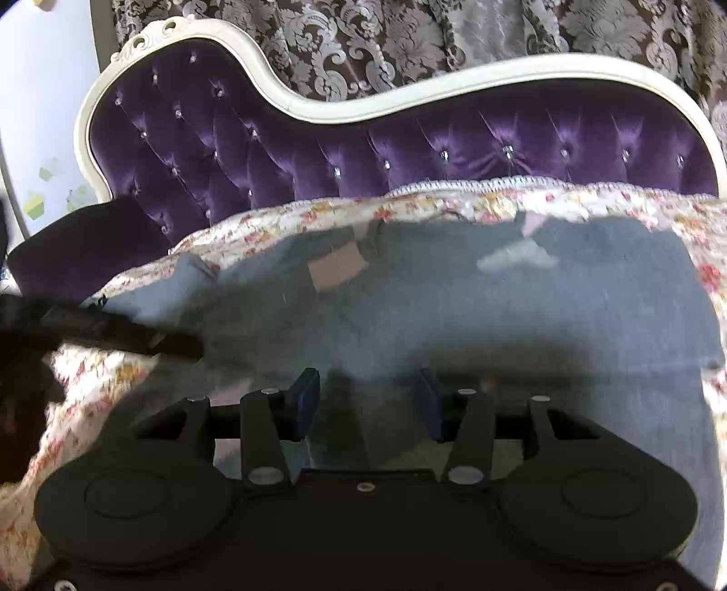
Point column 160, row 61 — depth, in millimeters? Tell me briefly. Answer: I'd estimate 492 mm.
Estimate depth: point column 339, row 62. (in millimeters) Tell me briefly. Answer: It's about 479 mm away.
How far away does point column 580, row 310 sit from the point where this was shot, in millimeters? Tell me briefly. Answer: The depth is 174 mm.
